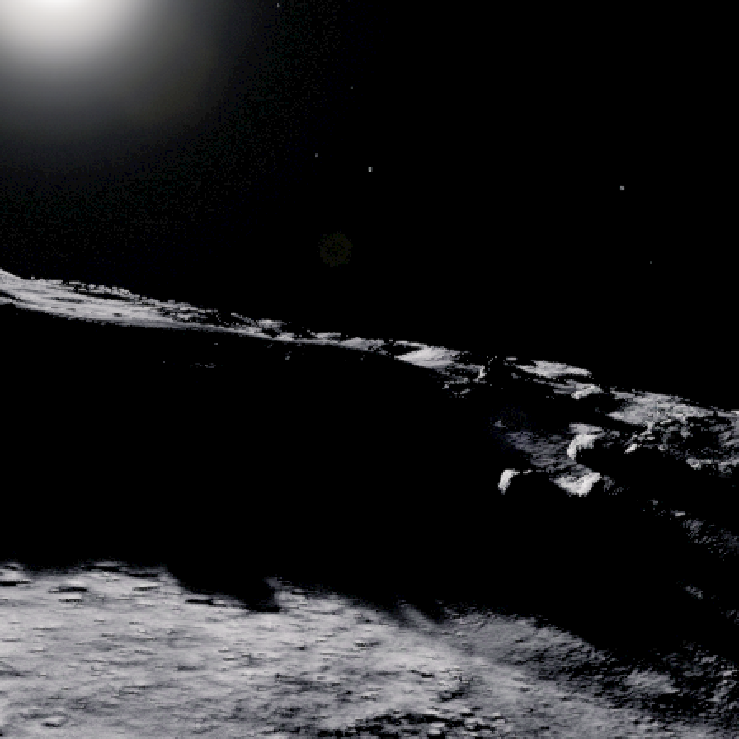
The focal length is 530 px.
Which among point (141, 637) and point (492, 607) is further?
point (492, 607)

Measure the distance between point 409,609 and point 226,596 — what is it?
22.6 feet

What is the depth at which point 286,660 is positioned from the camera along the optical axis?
53.6ft

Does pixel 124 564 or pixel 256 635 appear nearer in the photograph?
pixel 256 635

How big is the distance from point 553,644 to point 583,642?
1477 mm

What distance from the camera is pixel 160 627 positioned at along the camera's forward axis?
55.6ft

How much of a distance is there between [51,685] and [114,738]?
8.21 ft

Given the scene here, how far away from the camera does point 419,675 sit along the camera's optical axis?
55.8 feet

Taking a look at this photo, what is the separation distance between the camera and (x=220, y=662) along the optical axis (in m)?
15.7

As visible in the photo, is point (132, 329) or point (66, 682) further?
point (132, 329)

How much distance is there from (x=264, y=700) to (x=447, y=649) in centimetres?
729

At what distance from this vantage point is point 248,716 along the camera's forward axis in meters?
13.7

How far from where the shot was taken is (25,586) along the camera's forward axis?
709 inches

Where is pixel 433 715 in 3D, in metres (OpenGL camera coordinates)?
(1.85, -9.40, -15.19)

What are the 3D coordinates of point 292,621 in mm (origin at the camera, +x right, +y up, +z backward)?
(-2431, -8349, -18734)

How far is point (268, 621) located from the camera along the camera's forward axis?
18438mm

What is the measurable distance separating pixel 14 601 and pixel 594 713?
18.0 meters

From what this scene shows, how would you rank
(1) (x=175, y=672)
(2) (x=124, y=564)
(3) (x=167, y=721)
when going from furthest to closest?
(2) (x=124, y=564) > (1) (x=175, y=672) > (3) (x=167, y=721)

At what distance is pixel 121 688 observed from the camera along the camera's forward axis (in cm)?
1398

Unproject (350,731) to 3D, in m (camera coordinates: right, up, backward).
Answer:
(-0.36, -8.84, -13.86)

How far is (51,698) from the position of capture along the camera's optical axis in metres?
13.3

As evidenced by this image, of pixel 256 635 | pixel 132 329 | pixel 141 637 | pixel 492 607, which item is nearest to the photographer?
pixel 141 637

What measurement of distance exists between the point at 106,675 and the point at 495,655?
12382 millimetres
